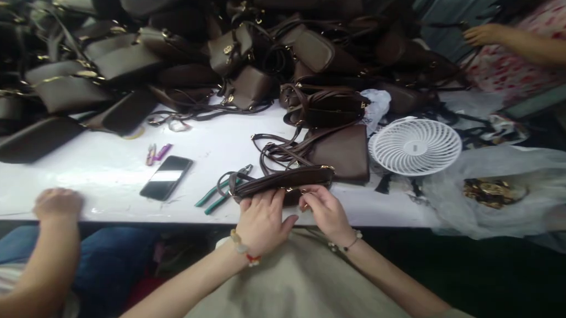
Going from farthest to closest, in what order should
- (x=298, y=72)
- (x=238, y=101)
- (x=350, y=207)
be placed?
(x=238, y=101) > (x=298, y=72) > (x=350, y=207)

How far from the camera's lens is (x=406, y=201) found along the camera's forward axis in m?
0.471

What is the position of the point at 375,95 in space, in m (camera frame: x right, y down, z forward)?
(0.283, -0.260, 0.525)

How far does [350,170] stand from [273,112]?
1.218 ft

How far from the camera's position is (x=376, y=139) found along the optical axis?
1.285 ft

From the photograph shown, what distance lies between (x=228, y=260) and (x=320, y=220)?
162 mm

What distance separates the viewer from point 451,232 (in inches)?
16.73

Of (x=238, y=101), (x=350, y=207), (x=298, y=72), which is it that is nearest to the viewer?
(x=350, y=207)

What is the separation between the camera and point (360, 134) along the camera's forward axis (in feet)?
1.539

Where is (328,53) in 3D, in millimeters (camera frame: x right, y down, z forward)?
(117, -360, 423)

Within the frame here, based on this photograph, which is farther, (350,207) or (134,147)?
(134,147)

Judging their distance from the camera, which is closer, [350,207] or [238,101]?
[350,207]

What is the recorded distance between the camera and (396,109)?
1.750 ft

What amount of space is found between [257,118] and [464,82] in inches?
31.75

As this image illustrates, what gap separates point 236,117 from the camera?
23.72 inches

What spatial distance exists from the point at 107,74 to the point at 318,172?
771 millimetres

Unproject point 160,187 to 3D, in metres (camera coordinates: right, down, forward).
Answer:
(-0.340, 0.103, 0.482)

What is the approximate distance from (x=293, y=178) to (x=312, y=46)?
19.10 inches

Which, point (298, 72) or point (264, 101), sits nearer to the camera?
point (298, 72)

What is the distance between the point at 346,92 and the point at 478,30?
57.4 centimetres

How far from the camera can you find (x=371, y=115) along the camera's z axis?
1.760ft

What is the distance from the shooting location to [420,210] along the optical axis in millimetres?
458

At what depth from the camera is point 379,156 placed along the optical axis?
1.311 feet
